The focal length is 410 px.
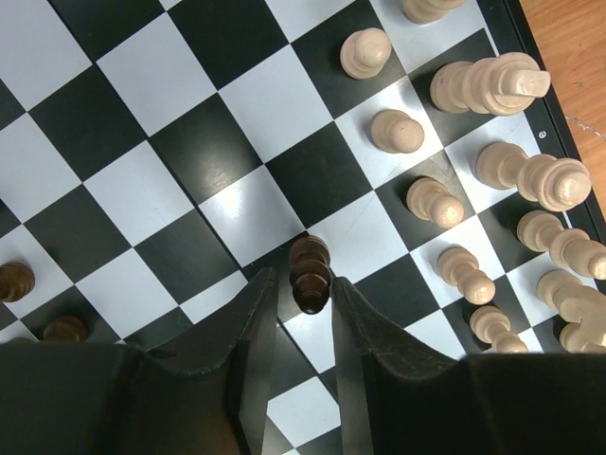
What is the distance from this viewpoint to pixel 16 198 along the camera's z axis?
0.161 metres

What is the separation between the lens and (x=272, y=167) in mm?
160

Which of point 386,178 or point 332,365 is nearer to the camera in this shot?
point 386,178

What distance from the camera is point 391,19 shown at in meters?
0.145

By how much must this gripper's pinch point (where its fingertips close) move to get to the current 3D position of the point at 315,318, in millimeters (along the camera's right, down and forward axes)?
(5, 20, 31)

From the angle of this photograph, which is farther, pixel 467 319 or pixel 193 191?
pixel 467 319

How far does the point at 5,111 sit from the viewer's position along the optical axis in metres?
0.152

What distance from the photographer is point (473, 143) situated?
159 millimetres

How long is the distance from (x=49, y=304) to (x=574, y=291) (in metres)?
0.218

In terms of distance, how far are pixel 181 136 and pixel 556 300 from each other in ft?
0.540

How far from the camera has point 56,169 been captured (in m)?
0.158

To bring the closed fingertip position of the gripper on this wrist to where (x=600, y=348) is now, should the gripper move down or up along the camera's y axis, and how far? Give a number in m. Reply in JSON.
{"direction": "down", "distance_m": 0.032}

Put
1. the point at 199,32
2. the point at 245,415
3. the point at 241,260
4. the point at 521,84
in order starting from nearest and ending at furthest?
the point at 245,415, the point at 521,84, the point at 199,32, the point at 241,260

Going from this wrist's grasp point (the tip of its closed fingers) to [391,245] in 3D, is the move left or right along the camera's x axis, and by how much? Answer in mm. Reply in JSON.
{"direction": "right", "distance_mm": 37}

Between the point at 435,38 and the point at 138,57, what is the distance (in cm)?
10.7

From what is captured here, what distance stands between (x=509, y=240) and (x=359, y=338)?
116 millimetres

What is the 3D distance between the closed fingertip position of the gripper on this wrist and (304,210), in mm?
31

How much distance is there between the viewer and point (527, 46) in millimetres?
149

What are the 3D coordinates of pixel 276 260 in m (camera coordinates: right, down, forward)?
(-0.011, 0.014, 0.171)

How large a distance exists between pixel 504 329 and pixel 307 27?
14.2 cm

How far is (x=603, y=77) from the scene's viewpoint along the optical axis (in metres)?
0.168

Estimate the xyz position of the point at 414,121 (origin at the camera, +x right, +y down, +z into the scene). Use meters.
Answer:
(0.036, -0.034, 0.130)

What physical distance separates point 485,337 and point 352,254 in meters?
0.068

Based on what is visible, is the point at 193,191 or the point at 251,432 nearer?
the point at 251,432

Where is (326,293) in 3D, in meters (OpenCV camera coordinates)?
(0.008, 0.023, 0.141)

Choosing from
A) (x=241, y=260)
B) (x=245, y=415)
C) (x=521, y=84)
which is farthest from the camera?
(x=241, y=260)

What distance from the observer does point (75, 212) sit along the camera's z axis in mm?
164
